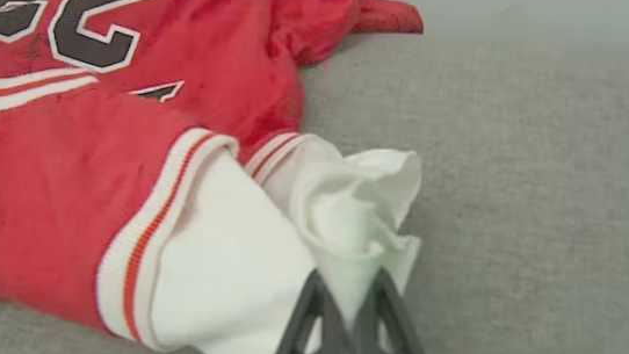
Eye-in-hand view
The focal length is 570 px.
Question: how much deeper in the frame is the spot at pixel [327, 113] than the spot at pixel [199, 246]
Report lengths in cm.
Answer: 10

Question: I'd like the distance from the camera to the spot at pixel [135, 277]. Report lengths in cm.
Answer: 15

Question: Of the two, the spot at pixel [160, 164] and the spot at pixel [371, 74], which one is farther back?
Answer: spot at pixel [371, 74]

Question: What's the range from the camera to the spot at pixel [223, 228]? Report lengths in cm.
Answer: 15

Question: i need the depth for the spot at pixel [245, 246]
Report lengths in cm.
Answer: 15

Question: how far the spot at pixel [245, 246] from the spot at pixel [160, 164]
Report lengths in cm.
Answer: 4

